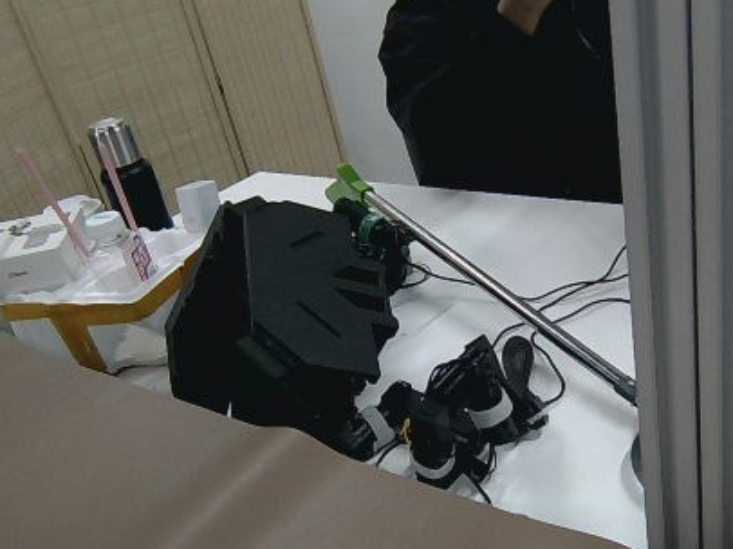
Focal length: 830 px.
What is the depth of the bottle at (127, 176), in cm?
110.7
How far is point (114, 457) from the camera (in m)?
0.697
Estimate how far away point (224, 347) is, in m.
0.795
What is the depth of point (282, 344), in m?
0.760
